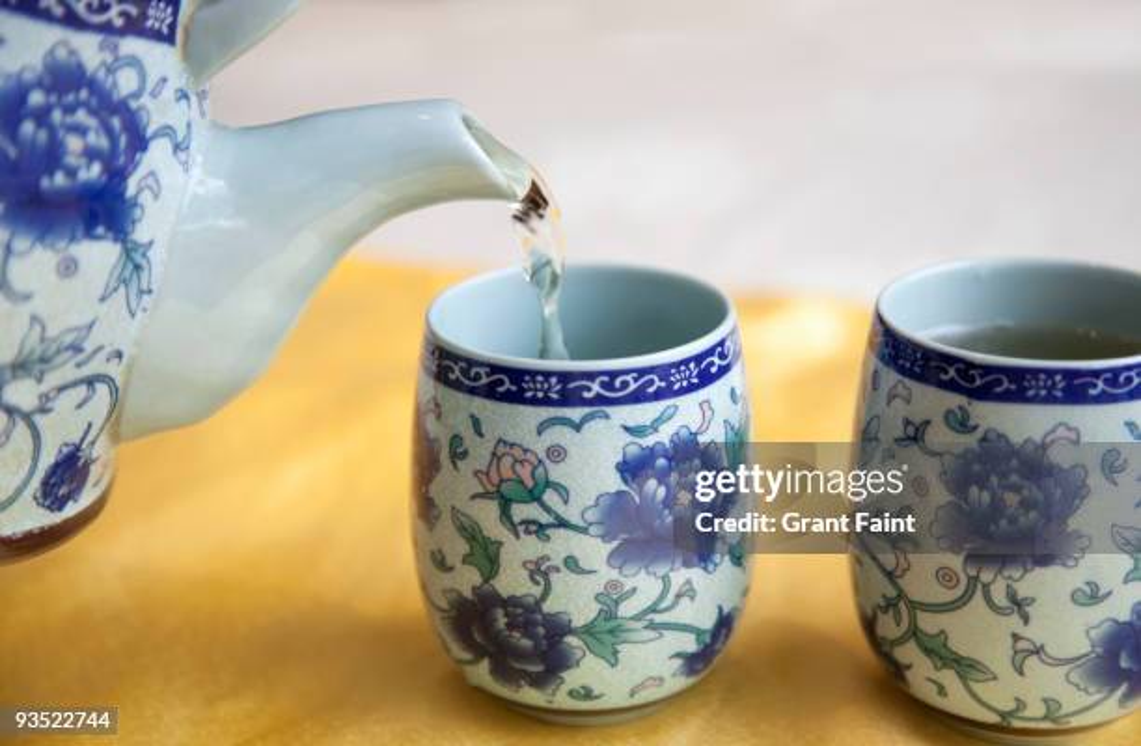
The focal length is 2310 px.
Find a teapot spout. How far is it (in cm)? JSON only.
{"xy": [288, 239], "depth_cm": 45.5}
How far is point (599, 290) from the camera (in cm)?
52.0
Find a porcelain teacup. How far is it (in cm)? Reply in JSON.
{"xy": [578, 489], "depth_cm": 45.9}
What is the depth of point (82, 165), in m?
0.419
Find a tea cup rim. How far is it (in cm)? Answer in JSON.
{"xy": [590, 362], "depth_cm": 45.5}
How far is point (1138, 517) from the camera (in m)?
0.454
